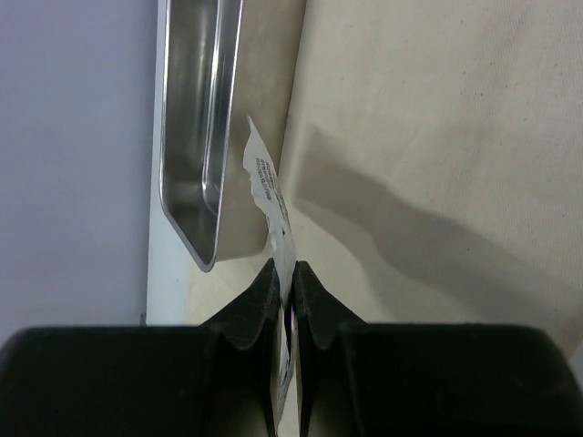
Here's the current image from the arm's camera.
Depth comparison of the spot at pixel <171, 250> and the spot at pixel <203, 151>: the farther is the spot at pixel <171, 250>.
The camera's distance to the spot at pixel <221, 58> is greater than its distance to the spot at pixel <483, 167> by 18.9 cm.
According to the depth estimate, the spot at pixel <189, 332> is 3.4 cm from the camera.
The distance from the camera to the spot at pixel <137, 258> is 70.5 cm.
